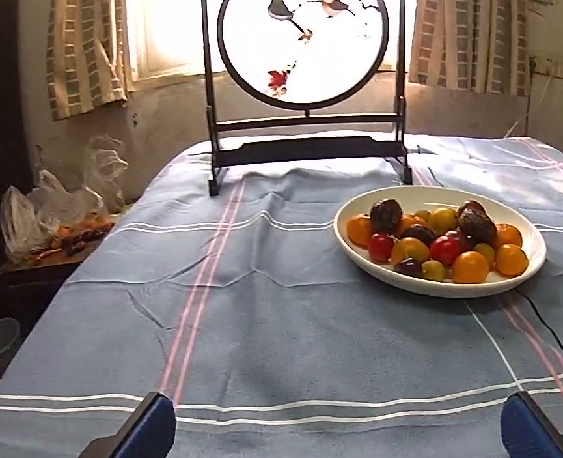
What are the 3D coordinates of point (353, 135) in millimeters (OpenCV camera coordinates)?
(131, -177, 733)

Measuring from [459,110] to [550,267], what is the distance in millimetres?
1106

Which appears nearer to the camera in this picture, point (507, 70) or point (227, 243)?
point (227, 243)

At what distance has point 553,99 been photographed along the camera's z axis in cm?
124.3

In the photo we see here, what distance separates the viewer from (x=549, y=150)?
0.83m

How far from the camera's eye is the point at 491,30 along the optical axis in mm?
1061

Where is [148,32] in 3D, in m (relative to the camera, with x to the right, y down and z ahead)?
(-0.537, -0.776, 1.377)

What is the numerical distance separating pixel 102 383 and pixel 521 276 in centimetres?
40.6

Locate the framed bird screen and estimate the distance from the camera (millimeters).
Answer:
(304, 46), 657 millimeters

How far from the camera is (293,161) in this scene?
2.437 feet

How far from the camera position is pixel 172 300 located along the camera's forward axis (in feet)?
1.35

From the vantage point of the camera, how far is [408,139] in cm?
89.4

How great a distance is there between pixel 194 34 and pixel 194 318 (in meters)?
1.32

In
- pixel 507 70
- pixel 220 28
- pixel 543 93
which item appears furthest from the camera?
pixel 543 93

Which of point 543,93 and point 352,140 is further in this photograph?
point 543,93

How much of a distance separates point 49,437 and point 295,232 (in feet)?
1.27

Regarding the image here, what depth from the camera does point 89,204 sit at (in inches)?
49.94

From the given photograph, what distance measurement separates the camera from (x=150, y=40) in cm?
139.3

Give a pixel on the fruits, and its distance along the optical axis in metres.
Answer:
(439, 243), 0.396 metres

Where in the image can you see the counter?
(276, 326)

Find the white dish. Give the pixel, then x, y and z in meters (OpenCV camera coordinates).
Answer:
(527, 268), at (0.267, 0.036, 0.376)
